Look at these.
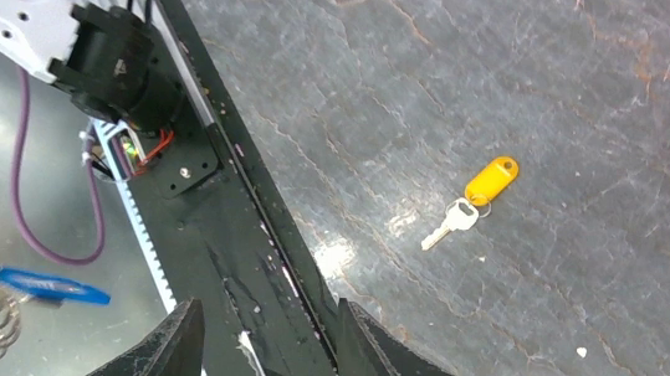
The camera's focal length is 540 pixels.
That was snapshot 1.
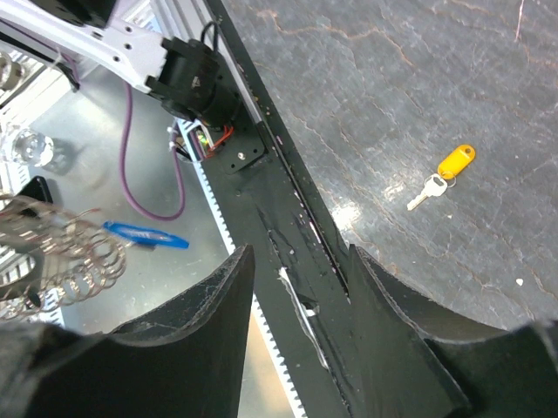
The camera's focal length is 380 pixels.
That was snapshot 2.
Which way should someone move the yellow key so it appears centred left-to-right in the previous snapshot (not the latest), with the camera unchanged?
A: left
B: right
A
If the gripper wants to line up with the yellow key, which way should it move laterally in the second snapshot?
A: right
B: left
A
